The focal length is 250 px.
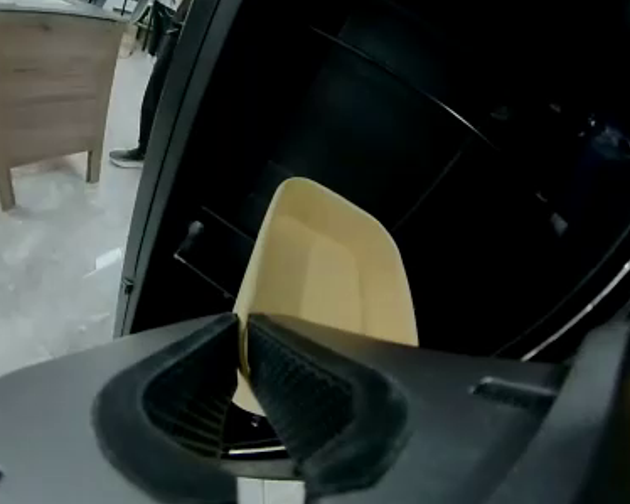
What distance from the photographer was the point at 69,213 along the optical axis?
2.292 ft

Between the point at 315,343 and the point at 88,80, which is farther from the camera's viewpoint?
the point at 88,80

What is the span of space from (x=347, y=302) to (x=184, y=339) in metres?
0.13

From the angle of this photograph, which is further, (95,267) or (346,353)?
(95,267)

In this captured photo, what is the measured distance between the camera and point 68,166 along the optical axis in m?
0.78

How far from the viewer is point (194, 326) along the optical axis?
0.10m

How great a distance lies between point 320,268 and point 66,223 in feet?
3.44

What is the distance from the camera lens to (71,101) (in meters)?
0.48

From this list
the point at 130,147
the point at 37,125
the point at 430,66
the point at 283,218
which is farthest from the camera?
the point at 130,147

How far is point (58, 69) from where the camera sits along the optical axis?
366mm

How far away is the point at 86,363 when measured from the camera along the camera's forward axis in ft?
0.19

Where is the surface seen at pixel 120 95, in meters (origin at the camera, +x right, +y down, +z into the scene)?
(-1.513, -1.231, 1.365)

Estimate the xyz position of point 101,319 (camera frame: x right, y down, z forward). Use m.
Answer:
(-0.635, 0.252, 0.622)

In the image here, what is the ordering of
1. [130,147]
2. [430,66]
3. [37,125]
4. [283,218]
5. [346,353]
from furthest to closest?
[130,147], [37,125], [430,66], [283,218], [346,353]

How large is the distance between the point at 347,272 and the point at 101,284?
86.5 cm

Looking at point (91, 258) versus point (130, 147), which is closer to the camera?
point (91, 258)

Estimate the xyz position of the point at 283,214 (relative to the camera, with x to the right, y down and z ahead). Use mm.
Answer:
(-23, -28, 196)

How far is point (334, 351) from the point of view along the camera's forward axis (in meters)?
0.08

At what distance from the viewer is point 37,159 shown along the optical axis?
50.6cm

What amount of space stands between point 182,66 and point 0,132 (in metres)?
0.88

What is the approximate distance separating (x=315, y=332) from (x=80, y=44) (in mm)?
961

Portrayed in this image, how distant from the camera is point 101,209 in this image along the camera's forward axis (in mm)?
809

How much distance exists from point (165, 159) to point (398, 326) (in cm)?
21.0
